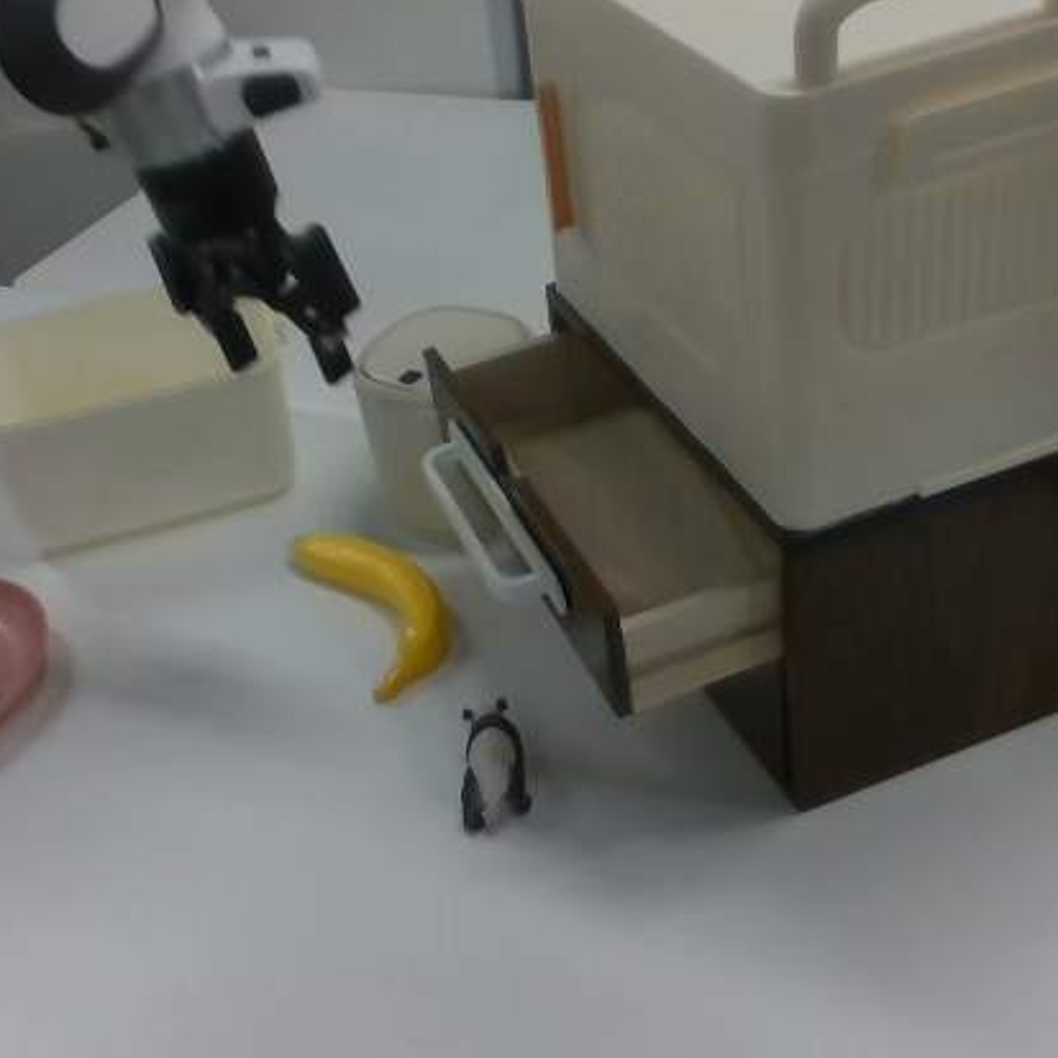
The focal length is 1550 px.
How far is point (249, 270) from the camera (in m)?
0.936
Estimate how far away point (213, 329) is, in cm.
100.7
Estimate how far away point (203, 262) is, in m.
0.951
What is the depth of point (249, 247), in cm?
92.8
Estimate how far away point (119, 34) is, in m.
0.790
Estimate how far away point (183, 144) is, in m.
0.875
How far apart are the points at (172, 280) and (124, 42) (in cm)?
22.9
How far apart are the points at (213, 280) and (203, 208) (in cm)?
6.9
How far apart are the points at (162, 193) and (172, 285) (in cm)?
11.1
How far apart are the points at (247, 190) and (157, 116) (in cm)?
7.1
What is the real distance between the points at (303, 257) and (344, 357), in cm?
7.8
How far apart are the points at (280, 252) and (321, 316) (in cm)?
4.5
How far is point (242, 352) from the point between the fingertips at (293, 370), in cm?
4.5
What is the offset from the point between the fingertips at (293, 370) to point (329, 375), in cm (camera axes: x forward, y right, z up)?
-4.2, 2.7, -0.5
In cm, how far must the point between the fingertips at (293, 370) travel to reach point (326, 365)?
5.3
